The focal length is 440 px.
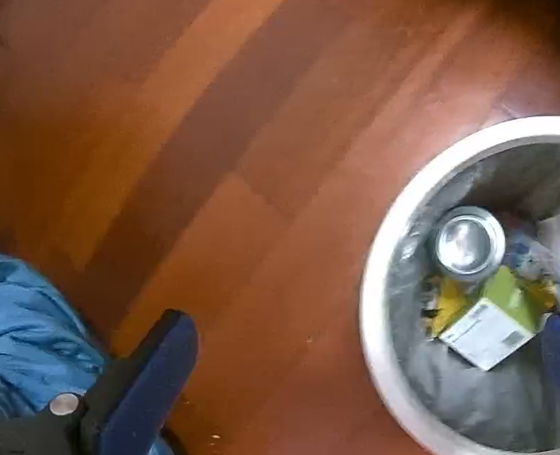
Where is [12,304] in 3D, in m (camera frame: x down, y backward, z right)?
(0.111, -0.510, -0.374)

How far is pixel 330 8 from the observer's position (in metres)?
0.592

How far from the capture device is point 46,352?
0.484 m

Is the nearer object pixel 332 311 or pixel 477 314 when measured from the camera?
pixel 477 314

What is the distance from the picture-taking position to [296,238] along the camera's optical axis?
570 millimetres

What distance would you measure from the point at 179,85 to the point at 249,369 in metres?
0.441

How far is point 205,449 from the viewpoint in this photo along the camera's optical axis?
1.916 ft

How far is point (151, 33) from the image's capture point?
700mm

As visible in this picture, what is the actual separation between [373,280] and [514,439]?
16.3 centimetres

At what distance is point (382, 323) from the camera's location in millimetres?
263

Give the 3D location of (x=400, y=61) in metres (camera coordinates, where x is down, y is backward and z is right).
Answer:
(-0.228, -0.549, 0.161)

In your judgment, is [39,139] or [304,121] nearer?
[304,121]

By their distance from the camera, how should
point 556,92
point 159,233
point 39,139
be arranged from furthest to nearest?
point 39,139, point 159,233, point 556,92

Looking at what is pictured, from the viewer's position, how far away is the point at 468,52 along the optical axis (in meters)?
0.518

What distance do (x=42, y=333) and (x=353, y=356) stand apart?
0.404 meters

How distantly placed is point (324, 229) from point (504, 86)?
0.310 m

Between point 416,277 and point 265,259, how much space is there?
10.23 inches

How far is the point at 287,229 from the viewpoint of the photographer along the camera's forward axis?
0.575 m

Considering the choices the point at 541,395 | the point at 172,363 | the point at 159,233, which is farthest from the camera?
the point at 159,233

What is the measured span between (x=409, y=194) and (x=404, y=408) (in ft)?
0.452

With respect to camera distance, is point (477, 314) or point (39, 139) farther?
point (39, 139)

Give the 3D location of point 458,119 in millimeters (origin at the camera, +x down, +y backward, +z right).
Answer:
(-141, -516, 230)

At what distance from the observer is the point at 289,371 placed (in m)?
0.554
